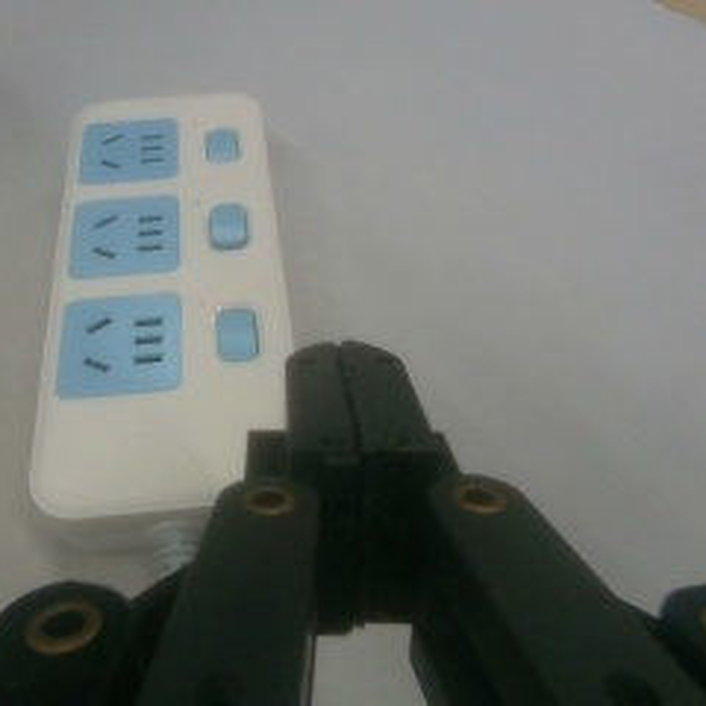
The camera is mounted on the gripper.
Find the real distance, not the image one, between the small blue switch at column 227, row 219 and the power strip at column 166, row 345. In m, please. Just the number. 0.050
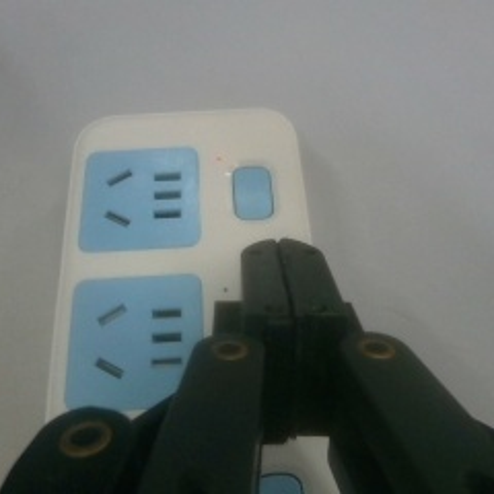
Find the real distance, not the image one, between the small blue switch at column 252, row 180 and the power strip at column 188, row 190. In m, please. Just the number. 0.019
